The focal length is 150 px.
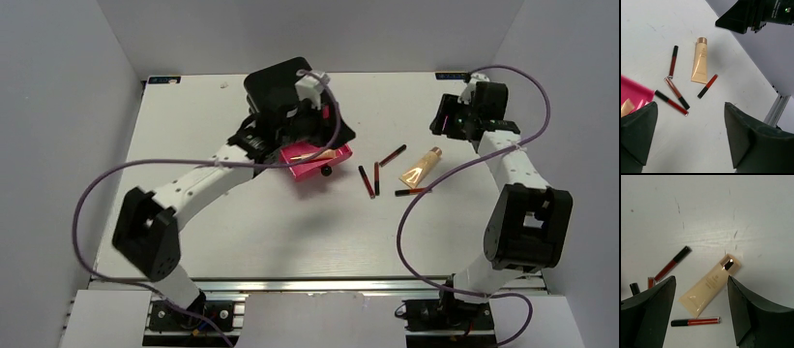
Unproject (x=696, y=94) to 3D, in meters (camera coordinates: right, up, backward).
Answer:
(-0.032, -0.025, -0.433)

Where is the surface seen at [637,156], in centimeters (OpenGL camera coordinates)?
(-4.8, -4.7, -9.5)

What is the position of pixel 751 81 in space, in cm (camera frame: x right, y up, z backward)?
(16.9, 1.9, -58.1)

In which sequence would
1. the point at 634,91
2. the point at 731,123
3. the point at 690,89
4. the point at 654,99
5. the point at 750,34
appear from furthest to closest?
the point at 750,34 > the point at 690,89 > the point at 654,99 > the point at 634,91 > the point at 731,123

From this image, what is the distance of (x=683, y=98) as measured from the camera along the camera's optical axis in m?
0.395

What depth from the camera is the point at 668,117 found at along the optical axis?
369mm

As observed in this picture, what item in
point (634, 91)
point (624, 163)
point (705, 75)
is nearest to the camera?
point (624, 163)

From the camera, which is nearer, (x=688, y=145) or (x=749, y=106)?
(x=688, y=145)

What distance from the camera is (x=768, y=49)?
613mm

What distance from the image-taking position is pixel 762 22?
0.316m

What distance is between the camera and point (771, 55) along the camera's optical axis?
0.621 metres

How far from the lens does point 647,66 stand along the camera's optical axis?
37.9 centimetres

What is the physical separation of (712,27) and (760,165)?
0.551 metres

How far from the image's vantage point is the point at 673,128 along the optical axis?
14.46 inches

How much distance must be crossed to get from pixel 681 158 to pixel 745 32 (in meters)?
0.327

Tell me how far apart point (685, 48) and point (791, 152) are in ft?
1.457

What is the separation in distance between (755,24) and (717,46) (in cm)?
24.0

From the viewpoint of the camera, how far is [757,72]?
61.4 centimetres

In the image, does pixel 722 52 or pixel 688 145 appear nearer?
pixel 688 145

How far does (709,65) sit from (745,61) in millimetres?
180

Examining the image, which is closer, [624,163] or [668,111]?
[624,163]

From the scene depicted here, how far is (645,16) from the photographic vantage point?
1.373 ft

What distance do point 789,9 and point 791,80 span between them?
425mm
